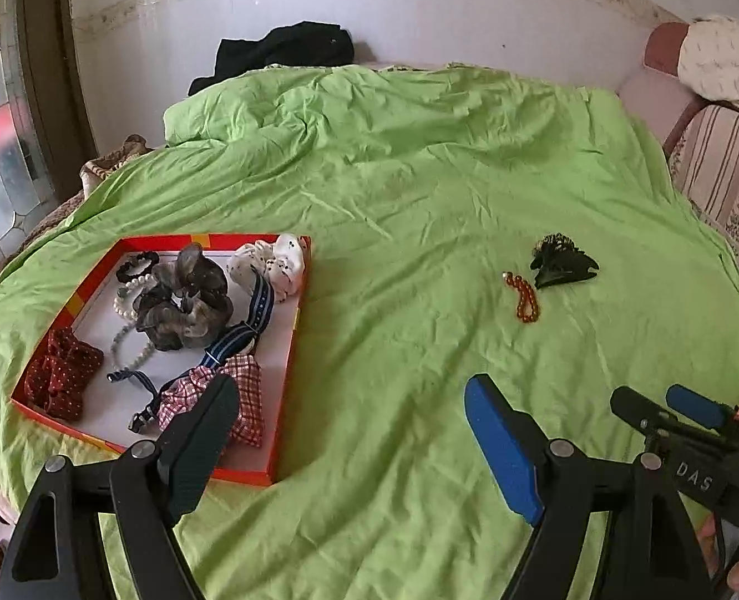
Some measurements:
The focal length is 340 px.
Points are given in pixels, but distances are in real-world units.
The point at column 470, row 207 and the point at column 85, row 369 sit about 20.6 inches from each other.
From where the picture was taken, the point at column 112, row 315 is about 11.4 inches away.
Between the point at column 578, row 534 and the point at column 348, row 350, the one more in the foreground is the point at column 578, row 534.
The Euclidean distance from the point at column 348, row 350 to the point at column 198, row 540 measures 7.7 inches.
Measured point to point, the point at column 578, row 534 and the point at column 473, row 193 are 20.8 inches apart.
The range from the camera to the point at column 198, row 540 is 6.1 inches.
The distance between the lens and the point at column 85, row 369 is 9.0 inches.
From where the picture was taken, the point at column 473, row 193 is about 20.1 inches away.
